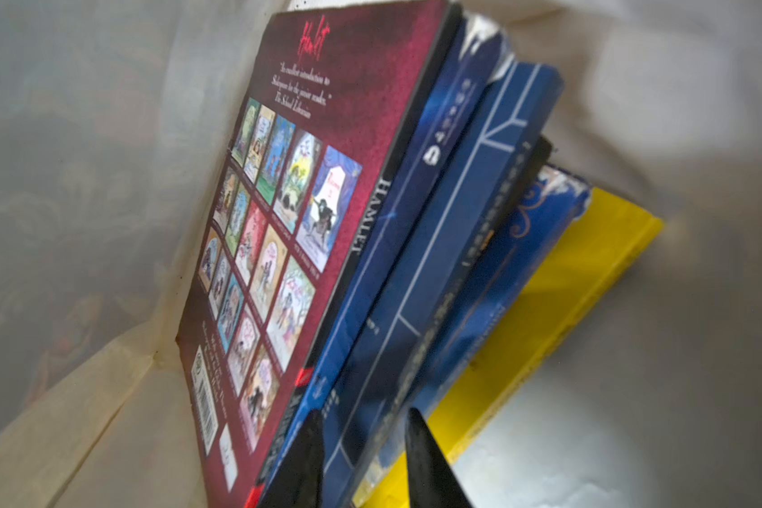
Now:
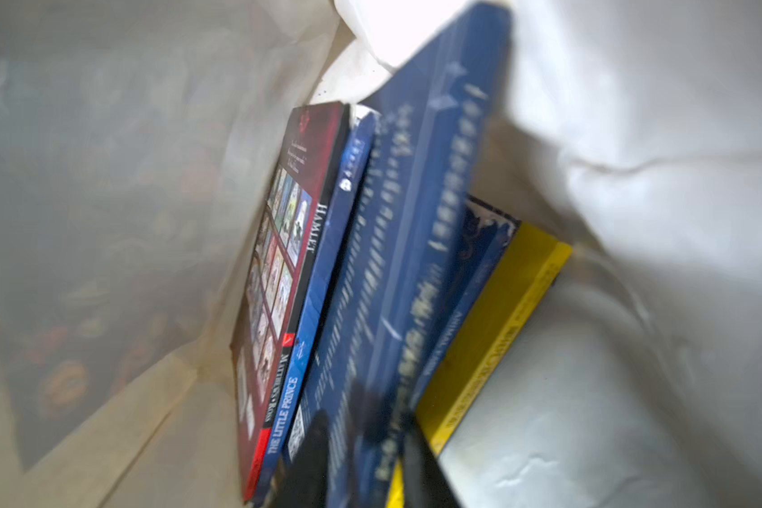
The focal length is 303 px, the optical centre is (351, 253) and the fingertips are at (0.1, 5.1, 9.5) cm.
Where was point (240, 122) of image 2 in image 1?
[185, 33]
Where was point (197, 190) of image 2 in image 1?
[128, 129]
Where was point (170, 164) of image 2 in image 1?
[80, 88]
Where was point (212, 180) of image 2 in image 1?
[150, 116]
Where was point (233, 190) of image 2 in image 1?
[182, 132]
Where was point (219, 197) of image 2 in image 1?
[163, 141]
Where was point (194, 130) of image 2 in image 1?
[112, 37]
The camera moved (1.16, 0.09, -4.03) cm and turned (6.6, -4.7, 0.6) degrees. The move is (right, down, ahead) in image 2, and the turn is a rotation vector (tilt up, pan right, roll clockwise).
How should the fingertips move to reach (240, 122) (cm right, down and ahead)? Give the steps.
Same point in image 1: (185, 33)
Lens distortion: small
Without the rotation = (185, 33) rotated by (-6.6, 4.7, -0.6) degrees = (224, 91)
Disparity in y = 91 - 122 = -31 px
Pixels from centre = 91 - 253 = -162 px
Depth = (focal length * move down - pixels from centre * move ahead) / disparity = (303 * 0.09 - (-162) * (-4.03)) / (-31) = (27.27 - 652.86) / (-31) = -625.59 / (-31) = 20.2 cm
Right of the camera: about -7.5 cm
Down from the camera: about -8.2 cm
From the fingertips = (right, down, depth) - fingertips = (-7.5, -8.2, 20.2) - (0.1, 5.1, 9.5) = (-7.6, -13.3, 10.7) cm
Between the fingers? no
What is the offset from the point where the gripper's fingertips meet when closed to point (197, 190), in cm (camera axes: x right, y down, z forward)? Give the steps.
Same point in image 1: (128, 129)
Lens distortion: small, but non-square pixels can throw off triangulation
Depth: about 20.7 cm
Right of the camera: about -10.6 cm
Down from the camera: about -4.0 cm
From the fingertips = (right, down, depth) - fingertips = (-10.6, -4.0, 20.7) - (0.1, 5.1, 9.5) = (-10.7, -9.1, 11.2) cm
Between the fingers? no
